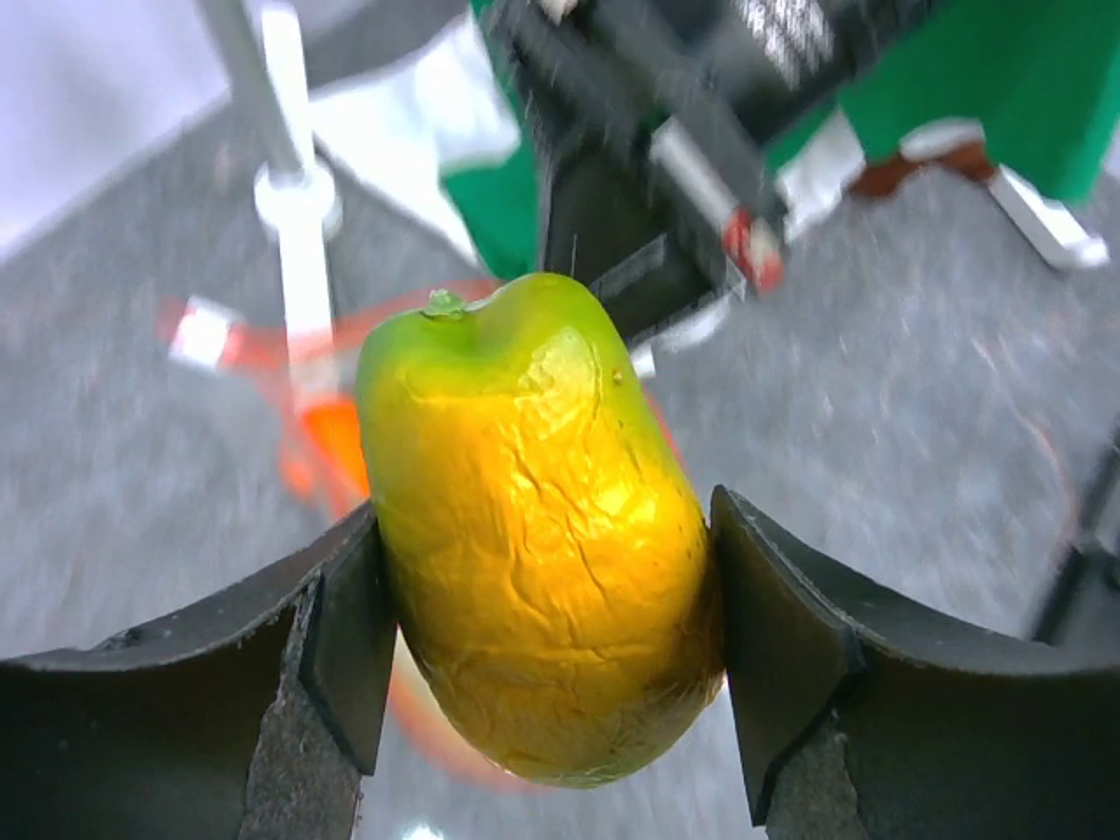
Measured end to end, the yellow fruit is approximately 87 millimeters.
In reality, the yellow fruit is 55 millimeters wide.
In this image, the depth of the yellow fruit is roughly 106 millimeters.
